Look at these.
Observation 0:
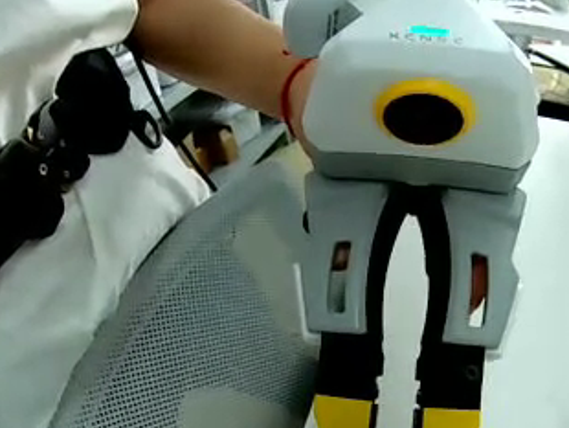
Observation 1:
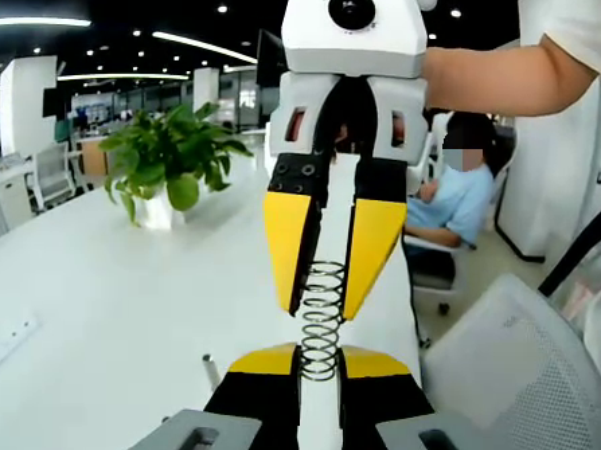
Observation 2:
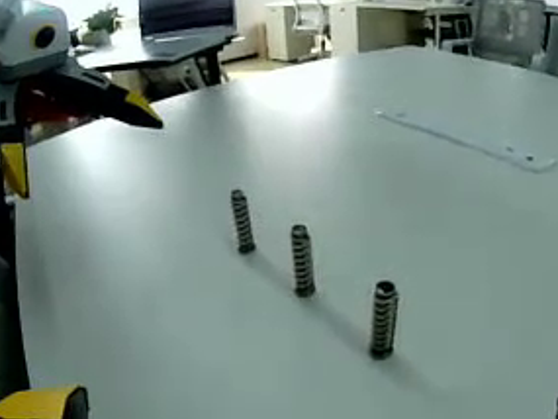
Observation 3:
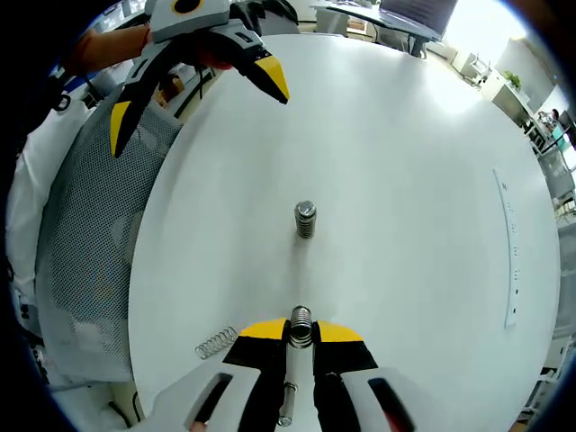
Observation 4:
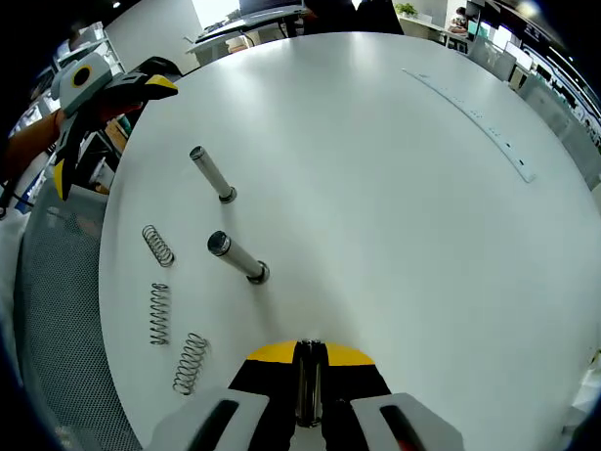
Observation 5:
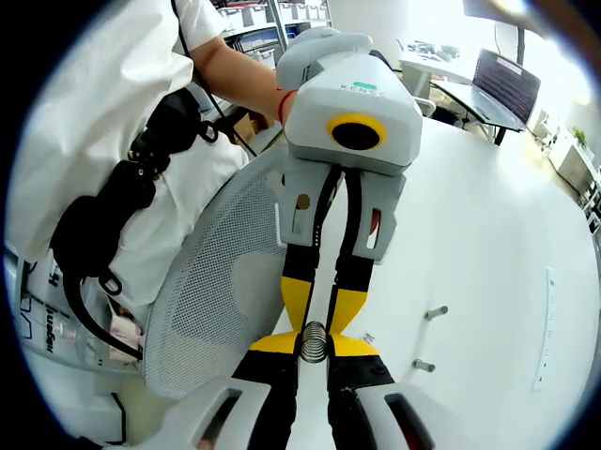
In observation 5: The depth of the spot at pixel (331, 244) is 34.3 cm.
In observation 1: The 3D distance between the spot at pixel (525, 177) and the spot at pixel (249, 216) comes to 272.0 cm.
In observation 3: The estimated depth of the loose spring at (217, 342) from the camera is 15.8 cm.
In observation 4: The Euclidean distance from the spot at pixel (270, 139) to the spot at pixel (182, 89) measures 40.4 cm.
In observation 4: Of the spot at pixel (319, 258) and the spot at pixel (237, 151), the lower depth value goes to the spot at pixel (319, 258).
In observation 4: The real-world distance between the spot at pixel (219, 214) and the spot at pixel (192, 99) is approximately 32.0 cm.
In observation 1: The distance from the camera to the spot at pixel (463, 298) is 160.7 cm.
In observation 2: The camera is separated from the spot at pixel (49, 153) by 68.5 cm.
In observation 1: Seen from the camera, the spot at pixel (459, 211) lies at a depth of 94.4 cm.
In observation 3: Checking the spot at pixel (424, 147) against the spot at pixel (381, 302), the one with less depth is the spot at pixel (381, 302).
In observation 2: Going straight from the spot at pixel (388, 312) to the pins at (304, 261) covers 8.4 cm.
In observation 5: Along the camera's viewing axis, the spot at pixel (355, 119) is 7.0 cm out.
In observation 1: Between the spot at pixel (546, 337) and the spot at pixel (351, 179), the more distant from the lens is the spot at pixel (351, 179).
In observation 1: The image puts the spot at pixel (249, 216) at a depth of 74.3 cm.
